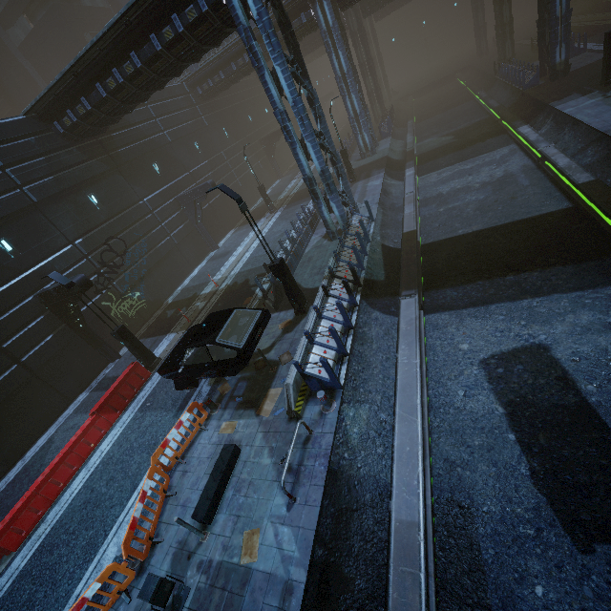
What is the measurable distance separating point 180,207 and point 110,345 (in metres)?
11.8

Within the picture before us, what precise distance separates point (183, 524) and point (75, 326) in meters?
13.3

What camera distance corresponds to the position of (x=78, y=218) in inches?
682

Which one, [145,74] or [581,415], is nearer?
[581,415]

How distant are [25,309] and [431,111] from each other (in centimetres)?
4237

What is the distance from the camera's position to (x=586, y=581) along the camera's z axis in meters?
4.93

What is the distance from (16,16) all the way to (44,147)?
119ft

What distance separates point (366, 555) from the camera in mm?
6250

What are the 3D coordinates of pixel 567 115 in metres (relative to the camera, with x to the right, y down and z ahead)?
(14.02, -10.19, 16.34)

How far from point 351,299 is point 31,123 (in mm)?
19059

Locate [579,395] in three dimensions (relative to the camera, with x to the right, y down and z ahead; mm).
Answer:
(6275, 2063, 6984)

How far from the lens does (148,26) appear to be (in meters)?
12.4

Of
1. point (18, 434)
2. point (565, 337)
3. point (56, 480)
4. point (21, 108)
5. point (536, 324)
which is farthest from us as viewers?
point (21, 108)

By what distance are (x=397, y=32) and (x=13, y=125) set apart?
3052 inches

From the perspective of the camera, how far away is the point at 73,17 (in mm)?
34781

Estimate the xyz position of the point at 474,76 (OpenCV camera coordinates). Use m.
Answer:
(21.29, -28.72, 38.38)

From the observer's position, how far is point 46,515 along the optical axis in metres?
9.99

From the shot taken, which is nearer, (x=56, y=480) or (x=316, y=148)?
(x=56, y=480)

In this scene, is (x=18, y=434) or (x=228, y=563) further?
(x=18, y=434)

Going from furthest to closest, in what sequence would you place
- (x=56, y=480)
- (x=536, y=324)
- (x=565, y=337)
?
(x=56, y=480) → (x=536, y=324) → (x=565, y=337)

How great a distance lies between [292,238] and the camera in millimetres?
16500

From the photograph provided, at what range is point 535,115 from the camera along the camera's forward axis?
65.1 feet

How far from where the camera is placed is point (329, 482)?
275 inches
